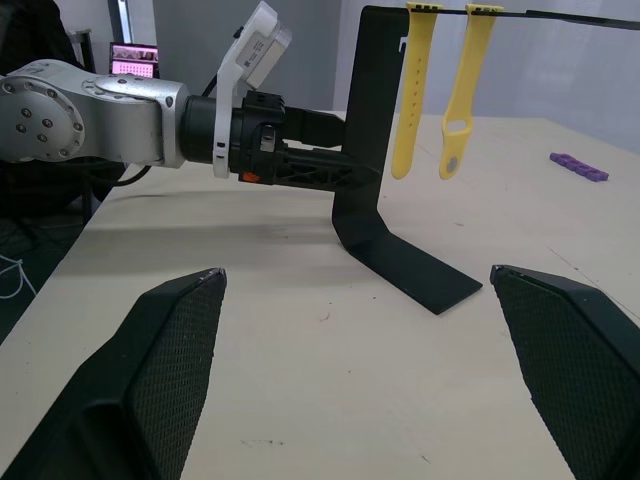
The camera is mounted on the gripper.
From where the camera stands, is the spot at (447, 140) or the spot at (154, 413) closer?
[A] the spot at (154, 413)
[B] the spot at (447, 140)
A
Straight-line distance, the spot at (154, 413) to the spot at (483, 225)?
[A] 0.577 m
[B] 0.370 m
B
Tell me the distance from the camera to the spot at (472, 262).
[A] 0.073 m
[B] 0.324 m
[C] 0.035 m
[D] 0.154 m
B
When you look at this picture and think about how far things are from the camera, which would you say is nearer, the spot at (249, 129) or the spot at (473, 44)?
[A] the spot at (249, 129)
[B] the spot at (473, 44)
B
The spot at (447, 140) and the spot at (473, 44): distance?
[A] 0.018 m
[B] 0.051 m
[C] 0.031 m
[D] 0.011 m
B
